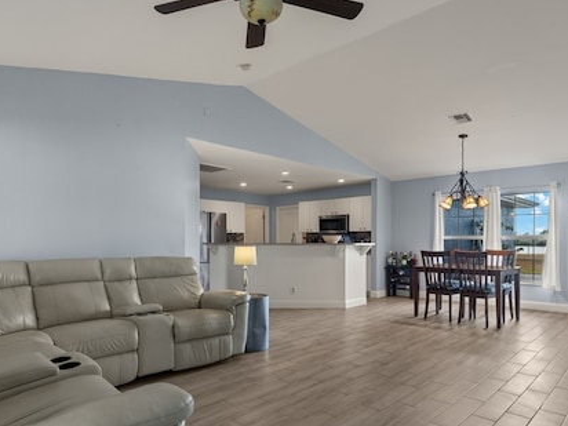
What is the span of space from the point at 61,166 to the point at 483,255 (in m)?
5.16

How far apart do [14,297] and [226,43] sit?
2832mm

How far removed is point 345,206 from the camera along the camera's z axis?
8.37 m

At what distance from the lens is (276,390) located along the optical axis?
288cm

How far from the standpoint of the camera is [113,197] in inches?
157

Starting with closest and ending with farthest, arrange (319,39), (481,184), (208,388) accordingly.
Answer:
(208,388)
(319,39)
(481,184)

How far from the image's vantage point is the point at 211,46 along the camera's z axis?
363cm

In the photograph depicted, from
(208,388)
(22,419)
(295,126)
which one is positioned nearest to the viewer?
(22,419)

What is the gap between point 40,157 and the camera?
3.54 m

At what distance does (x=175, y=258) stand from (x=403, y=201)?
5467 millimetres

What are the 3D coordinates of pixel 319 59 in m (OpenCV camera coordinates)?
(0.37, -1.65, 4.34)

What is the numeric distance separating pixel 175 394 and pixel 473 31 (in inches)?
154

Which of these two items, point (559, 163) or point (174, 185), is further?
point (559, 163)

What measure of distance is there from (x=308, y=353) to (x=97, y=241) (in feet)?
8.00

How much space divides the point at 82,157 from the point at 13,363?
250 centimetres

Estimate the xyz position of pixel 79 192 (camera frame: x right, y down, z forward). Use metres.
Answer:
(-2.05, -0.20, 3.75)

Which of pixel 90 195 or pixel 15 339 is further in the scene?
pixel 90 195

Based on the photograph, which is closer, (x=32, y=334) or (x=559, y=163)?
(x=32, y=334)

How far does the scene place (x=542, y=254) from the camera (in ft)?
21.7

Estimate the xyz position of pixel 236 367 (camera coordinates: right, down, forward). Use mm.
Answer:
(-438, 1406, 3410)

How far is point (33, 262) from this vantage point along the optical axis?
126 inches

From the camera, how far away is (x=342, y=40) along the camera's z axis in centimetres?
391

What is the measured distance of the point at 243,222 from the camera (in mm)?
9104
